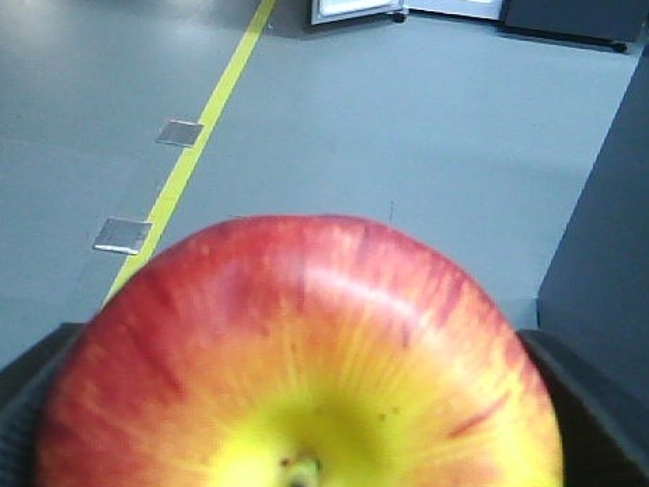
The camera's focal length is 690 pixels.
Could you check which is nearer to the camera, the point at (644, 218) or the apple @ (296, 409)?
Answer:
the apple @ (296, 409)
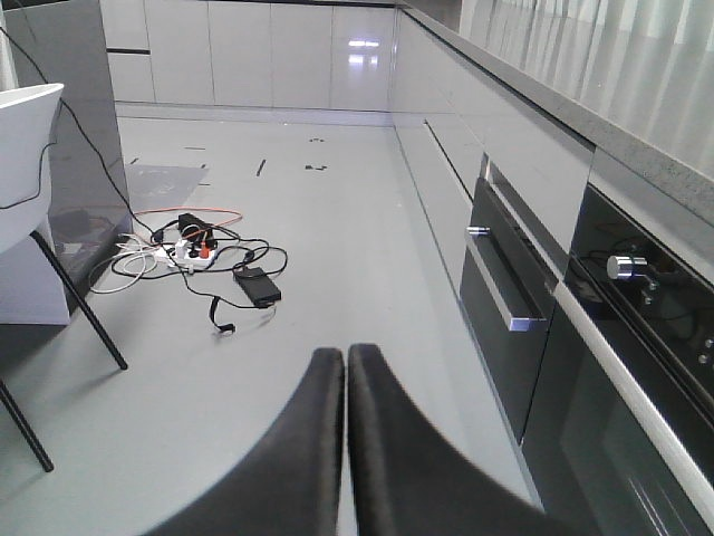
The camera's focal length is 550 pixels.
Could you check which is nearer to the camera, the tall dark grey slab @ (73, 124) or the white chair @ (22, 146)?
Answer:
the white chair
